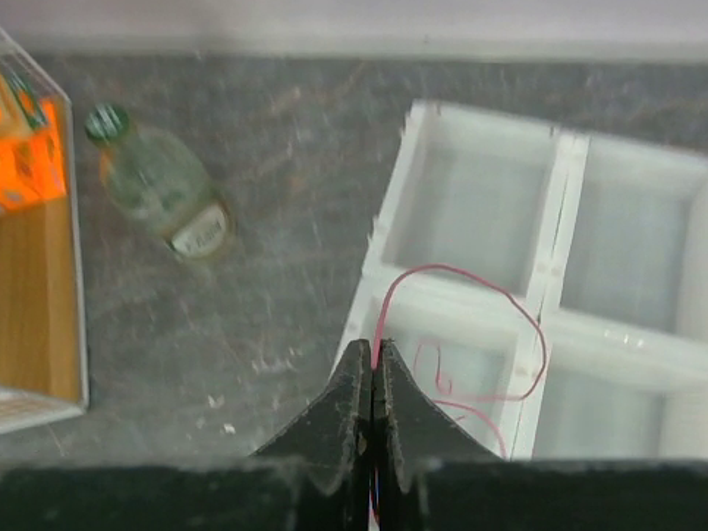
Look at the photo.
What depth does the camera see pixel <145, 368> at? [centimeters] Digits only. 46.0
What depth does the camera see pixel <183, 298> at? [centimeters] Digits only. 47.8
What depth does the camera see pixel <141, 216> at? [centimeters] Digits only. 39.8
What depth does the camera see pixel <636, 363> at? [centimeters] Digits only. 35.0
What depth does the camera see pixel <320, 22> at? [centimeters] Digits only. 56.1
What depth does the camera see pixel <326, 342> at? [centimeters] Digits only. 45.2
